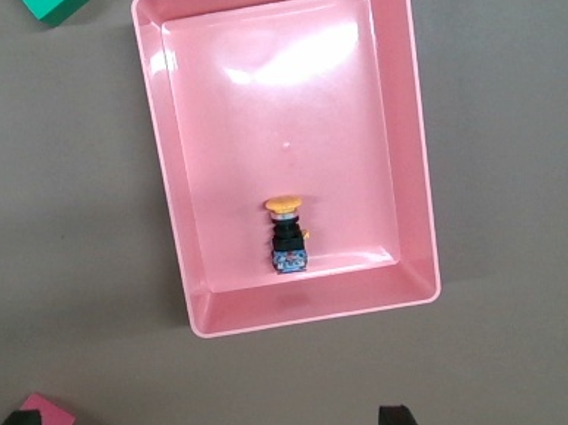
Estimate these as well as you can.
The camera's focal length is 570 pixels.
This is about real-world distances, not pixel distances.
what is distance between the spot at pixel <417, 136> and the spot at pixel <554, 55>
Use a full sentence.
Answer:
The direct distance between the spot at pixel <417, 136> and the spot at pixel <554, 55> works out to 20.3 cm.
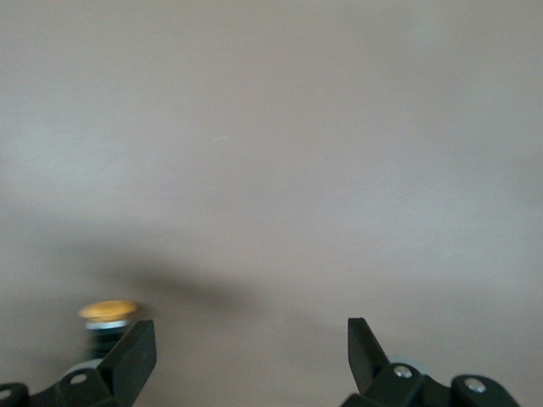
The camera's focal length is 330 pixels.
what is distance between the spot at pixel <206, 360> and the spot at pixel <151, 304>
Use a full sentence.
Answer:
The direct distance between the spot at pixel <206, 360> and the spot at pixel <151, 304> works out to 7.9 cm.
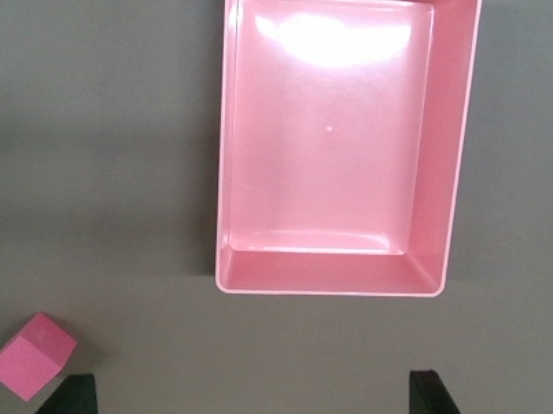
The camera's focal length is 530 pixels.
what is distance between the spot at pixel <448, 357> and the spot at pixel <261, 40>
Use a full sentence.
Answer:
The direct distance between the spot at pixel <448, 357> and the spot at pixel <261, 40> works out to 46.8 cm.
